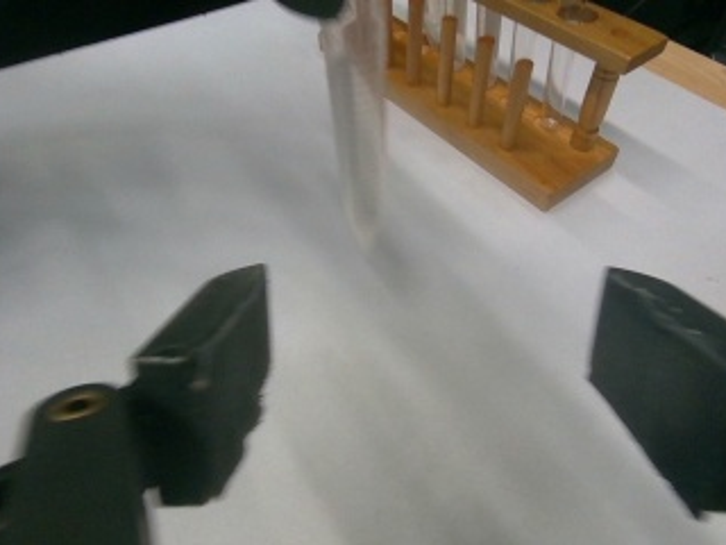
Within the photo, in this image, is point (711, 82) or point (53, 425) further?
point (711, 82)

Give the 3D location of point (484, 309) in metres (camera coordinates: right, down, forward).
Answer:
(0.062, 0.019, 0.249)

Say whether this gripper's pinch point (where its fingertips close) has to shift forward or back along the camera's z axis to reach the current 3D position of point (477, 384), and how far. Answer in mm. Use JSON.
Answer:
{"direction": "forward", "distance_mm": 112}

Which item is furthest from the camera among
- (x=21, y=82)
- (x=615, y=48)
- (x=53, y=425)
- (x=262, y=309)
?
(x=21, y=82)

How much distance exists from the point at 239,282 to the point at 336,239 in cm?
18.7

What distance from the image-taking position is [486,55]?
27.6 cm

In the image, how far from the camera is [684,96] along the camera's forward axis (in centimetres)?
35.7

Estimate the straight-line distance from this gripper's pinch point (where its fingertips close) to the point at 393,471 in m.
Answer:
0.12

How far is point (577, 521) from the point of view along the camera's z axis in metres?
0.19

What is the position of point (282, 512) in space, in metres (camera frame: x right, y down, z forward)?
(-0.032, 0.095, 0.195)

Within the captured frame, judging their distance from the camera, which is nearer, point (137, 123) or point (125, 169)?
point (125, 169)

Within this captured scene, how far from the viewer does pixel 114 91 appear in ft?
1.24

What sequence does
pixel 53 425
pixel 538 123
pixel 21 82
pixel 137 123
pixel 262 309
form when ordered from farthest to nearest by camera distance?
pixel 21 82, pixel 137 123, pixel 538 123, pixel 262 309, pixel 53 425

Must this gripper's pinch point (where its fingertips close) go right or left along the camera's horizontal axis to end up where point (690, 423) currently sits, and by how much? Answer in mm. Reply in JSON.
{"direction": "right", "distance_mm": 35}

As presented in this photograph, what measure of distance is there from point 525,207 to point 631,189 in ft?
0.23

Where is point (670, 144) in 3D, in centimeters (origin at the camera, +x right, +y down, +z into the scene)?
(20.9, -8.7, 32.4)

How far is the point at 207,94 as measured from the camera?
0.37 metres

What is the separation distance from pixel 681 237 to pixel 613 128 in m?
0.10

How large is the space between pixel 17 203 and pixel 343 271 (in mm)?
210

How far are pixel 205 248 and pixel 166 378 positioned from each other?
0.22 metres

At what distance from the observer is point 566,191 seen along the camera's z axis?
11.34 inches

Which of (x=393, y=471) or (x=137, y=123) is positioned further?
(x=137, y=123)

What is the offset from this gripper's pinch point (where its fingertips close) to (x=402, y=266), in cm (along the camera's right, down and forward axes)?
(0.9, -1.2, 15.6)

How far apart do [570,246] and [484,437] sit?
124 millimetres

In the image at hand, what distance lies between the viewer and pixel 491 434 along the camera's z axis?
0.689 ft

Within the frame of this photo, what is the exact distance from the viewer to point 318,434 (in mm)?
213

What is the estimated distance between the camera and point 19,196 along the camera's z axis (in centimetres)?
31.1
